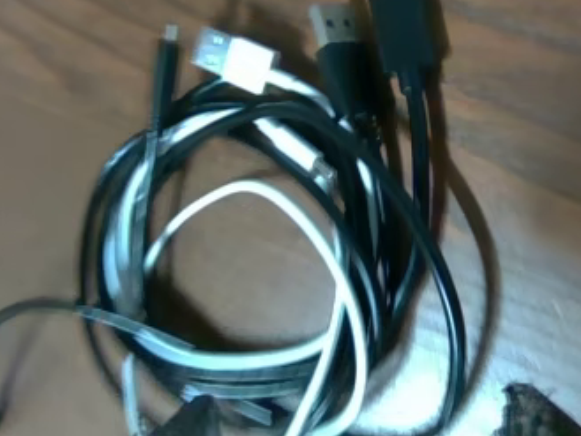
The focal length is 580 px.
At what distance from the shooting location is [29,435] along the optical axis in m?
0.273

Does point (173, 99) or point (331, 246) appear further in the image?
point (173, 99)

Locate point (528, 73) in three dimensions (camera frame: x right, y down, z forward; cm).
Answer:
(6.2, -3.8, 14.5)

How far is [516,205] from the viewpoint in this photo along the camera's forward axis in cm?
14.7

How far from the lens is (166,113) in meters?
0.197

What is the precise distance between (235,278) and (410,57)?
9.4 centimetres

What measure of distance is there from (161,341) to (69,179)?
8.6 centimetres

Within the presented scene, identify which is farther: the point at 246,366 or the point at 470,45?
the point at 246,366

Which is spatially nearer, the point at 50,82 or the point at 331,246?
the point at 331,246

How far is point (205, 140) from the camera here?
193 millimetres

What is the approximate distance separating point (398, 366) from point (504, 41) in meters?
0.096

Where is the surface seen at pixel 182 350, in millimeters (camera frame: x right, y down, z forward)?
(-37, 46, 202)

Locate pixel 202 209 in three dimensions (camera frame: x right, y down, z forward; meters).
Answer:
(-0.031, -0.003, 0.208)

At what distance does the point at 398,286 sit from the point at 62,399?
17.2cm

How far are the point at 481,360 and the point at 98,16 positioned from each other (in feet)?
0.632

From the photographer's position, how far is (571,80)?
13.9cm

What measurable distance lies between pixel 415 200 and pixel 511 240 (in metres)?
0.028

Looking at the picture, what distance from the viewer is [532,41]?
0.144 meters

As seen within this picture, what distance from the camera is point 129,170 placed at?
0.217 meters

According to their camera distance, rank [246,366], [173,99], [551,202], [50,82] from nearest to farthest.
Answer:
[551,202], [246,366], [173,99], [50,82]

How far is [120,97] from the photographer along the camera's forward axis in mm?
230

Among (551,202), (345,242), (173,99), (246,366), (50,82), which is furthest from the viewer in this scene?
(50,82)

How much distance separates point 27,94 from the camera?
0.263 m
